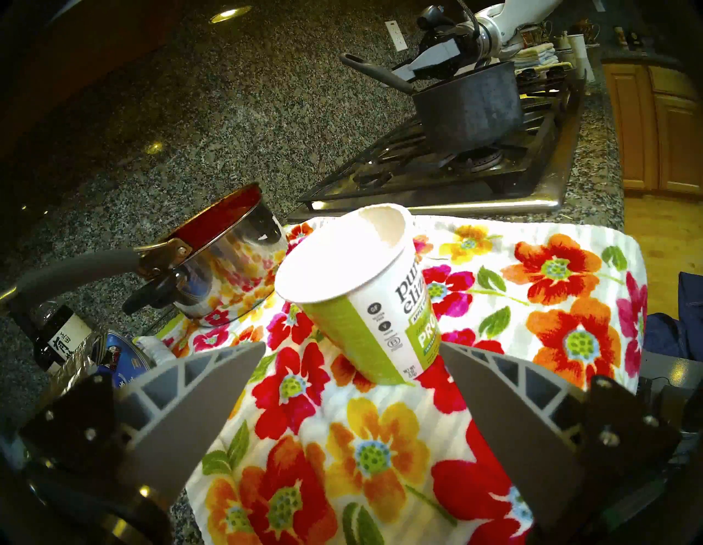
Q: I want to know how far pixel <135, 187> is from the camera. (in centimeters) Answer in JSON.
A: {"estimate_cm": 44.1}
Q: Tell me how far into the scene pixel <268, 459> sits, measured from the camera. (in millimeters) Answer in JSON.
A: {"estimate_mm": 165}
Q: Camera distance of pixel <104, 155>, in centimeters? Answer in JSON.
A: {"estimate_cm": 39.4}
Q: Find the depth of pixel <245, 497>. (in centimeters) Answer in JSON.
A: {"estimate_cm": 14.9}
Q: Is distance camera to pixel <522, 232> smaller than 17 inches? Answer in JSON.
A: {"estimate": true}
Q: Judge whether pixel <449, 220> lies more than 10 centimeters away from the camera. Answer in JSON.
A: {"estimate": true}
